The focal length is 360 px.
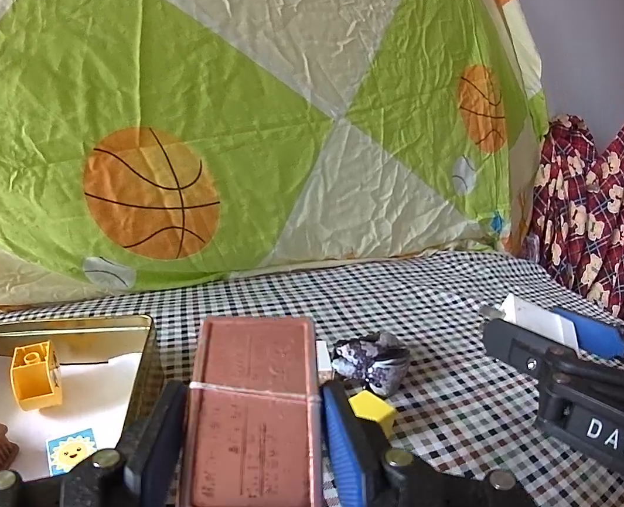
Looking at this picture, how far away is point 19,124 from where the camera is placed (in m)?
0.275

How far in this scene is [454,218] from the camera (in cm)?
57.7

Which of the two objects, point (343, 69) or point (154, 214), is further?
point (343, 69)

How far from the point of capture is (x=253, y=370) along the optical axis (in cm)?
11.2

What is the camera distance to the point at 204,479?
8.2cm

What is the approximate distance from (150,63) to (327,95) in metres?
0.219

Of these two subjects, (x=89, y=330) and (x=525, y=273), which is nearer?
(x=89, y=330)

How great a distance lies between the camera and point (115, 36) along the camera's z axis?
300mm

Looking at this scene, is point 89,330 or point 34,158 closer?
point 89,330

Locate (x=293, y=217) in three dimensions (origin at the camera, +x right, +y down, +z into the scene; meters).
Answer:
(-0.023, -0.046, 0.456)

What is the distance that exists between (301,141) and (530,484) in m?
0.418

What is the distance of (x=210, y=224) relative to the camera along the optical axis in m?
0.408

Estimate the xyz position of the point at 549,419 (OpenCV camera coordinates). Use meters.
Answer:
(0.084, 0.051, 0.093)

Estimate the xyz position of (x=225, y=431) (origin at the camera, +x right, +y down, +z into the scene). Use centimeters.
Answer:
(-2.5, 5.3, 9.5)

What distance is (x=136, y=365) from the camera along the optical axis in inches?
10.21

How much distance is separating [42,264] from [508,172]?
763 mm

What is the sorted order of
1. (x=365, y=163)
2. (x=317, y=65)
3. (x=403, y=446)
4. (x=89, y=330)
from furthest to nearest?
(x=365, y=163), (x=317, y=65), (x=89, y=330), (x=403, y=446)

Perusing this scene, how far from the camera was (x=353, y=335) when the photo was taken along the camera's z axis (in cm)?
34.4

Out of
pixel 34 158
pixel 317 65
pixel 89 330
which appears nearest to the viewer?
pixel 89 330

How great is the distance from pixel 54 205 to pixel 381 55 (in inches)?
18.24

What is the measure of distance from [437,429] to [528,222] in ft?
2.213

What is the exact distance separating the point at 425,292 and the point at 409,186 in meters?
0.169

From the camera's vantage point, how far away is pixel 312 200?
461 mm
